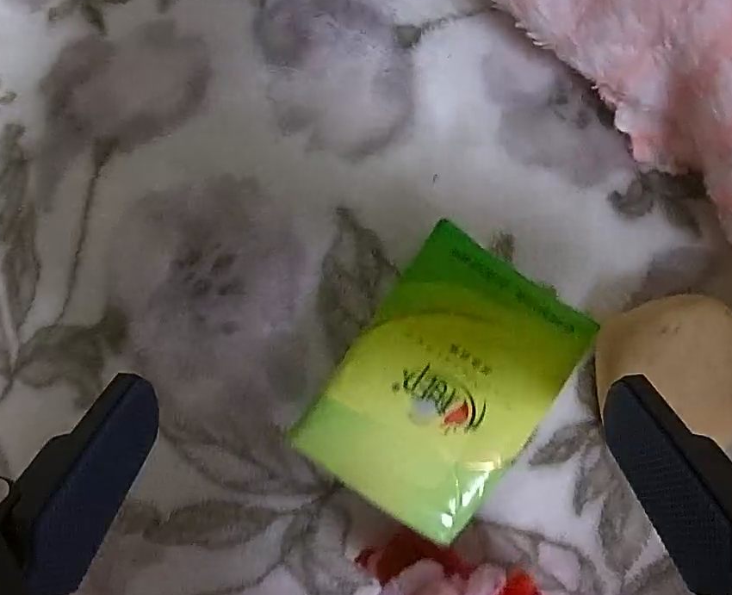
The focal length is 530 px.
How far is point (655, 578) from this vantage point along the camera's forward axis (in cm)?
13.0

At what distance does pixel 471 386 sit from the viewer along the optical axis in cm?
11.5

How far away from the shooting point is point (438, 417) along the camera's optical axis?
11.5cm

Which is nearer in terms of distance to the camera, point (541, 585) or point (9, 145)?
point (541, 585)

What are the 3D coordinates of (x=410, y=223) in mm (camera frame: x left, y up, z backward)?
(-12, 20, -143)

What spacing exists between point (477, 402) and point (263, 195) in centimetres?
8.1

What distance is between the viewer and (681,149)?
0.13 metres

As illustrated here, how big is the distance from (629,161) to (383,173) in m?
0.07

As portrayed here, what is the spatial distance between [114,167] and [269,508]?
0.11 metres

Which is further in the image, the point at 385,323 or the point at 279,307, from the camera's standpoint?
the point at 279,307

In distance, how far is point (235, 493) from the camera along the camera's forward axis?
0.14 metres

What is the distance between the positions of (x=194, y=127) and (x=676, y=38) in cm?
13.6

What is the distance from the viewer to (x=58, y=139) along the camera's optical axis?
0.15 meters

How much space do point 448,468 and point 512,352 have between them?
0.03 metres

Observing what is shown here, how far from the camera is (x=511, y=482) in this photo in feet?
0.45

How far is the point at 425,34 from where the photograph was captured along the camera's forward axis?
0.14 meters

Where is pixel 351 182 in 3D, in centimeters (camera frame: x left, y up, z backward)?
(0.4, 3.2, -14.4)

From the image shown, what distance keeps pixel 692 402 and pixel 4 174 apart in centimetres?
22.8

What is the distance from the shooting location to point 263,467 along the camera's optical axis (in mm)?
141

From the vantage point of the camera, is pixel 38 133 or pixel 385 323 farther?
pixel 38 133

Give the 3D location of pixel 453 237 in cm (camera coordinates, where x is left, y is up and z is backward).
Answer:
(-2.0, 1.4, -12.0)
